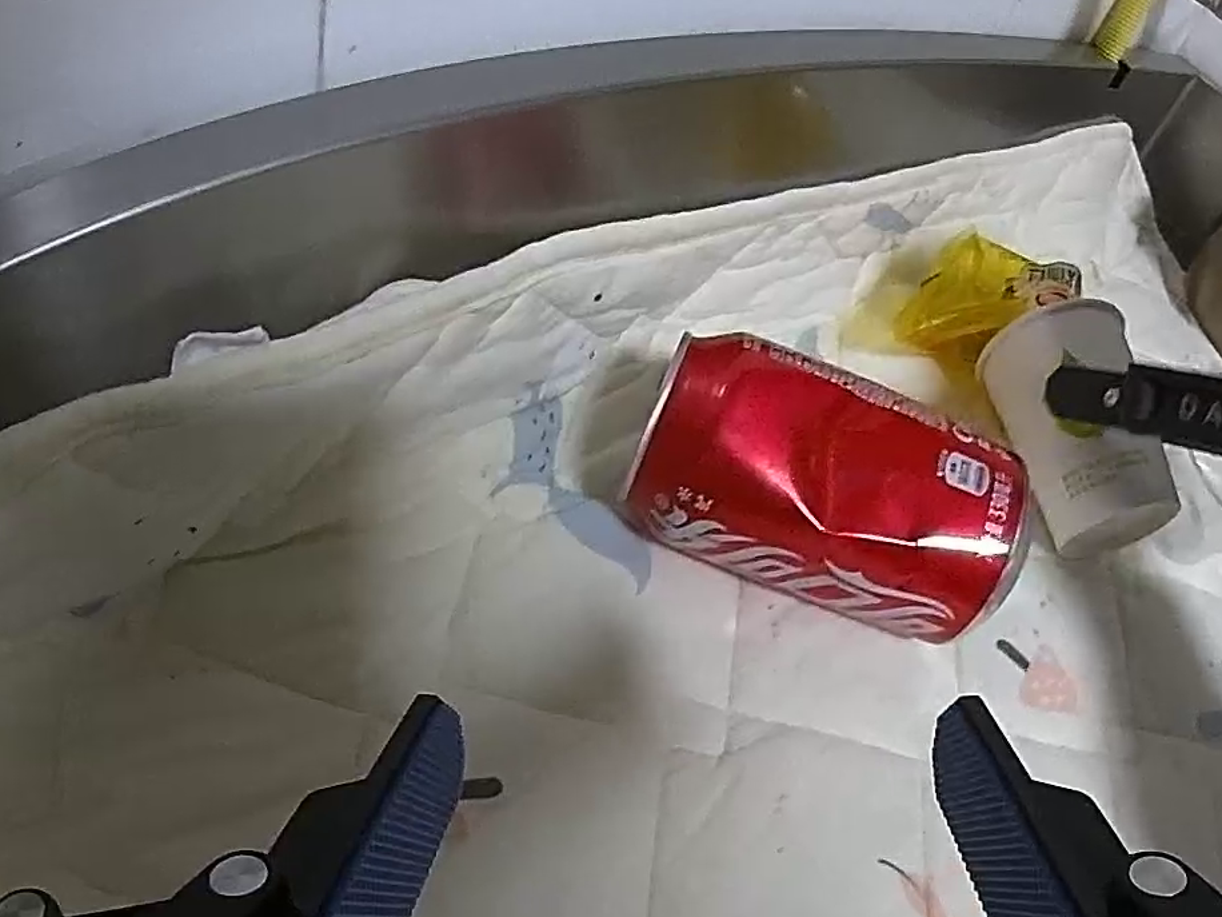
Ignore everything else; how wide is the dented red soda can? Use cm.
Answer: 6.4 centimeters
depth of the white paper cup
Use cm.
Answer: 27.0 centimeters
Between the white paper cup near column 1102, row 486 and the dented red soda can near column 775, row 469, what's the distance? Use cm.
Answer: 13.7 centimeters
Need to know how long the dented red soda can is before moving on. Use cm.
Answer: 10.7 centimeters
